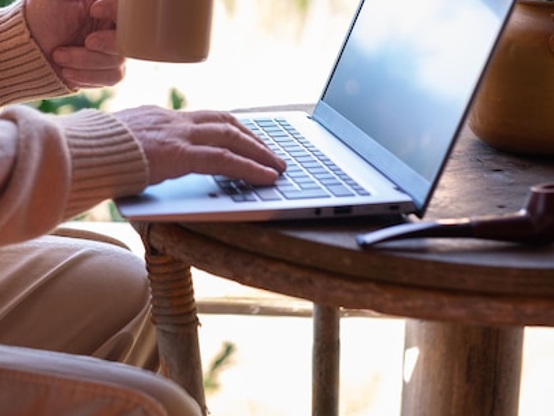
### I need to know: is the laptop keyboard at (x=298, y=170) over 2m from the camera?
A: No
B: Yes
A

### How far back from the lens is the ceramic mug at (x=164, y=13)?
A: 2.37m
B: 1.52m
B

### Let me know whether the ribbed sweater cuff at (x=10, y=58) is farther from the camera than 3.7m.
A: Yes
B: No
B

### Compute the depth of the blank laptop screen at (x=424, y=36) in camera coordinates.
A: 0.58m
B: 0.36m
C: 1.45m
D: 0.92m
C

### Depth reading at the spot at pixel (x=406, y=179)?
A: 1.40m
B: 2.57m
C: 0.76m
A

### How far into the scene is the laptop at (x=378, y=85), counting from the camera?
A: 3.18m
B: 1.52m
B

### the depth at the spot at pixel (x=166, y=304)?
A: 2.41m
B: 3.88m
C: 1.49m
C

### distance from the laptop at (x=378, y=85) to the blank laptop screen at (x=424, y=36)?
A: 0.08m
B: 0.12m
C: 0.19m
A

